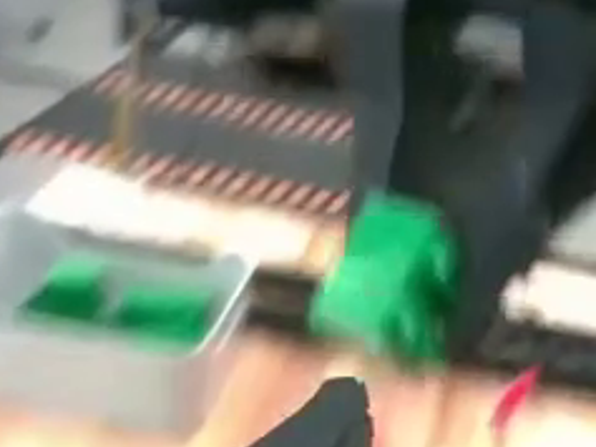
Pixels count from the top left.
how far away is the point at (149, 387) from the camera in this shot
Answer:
53.4 cm.
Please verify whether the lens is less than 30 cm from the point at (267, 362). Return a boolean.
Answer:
False
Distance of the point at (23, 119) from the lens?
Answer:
293.2 cm.
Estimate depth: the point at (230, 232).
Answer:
80.0 cm.
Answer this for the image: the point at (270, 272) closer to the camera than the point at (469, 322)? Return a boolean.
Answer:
False
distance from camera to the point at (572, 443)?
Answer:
57.4 cm.
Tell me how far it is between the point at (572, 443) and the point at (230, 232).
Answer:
38.0 cm.
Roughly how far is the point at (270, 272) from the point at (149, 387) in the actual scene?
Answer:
20.2 cm.
